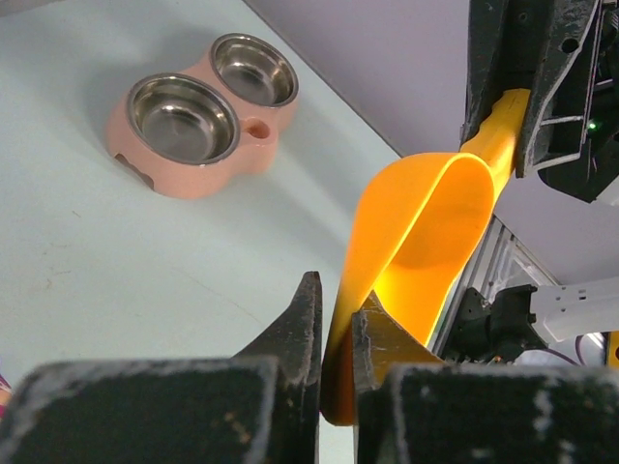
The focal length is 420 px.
How far does the spot at pixel x=64, y=289 lie from the point of view of this shot? Answer in m. Answer in a sentence.
Answer: The depth is 0.432 m.
What's the straight distance from the spot at pixel x=263, y=250 over to the spot at pixel x=161, y=108? Answer in m. Tell me briefly.
Answer: Straight line: 0.219 m.
From this vantage point, how far off is the spot at pixel x=22, y=361? Answer in m. Tell me briefly.
Answer: Depth: 0.393 m.
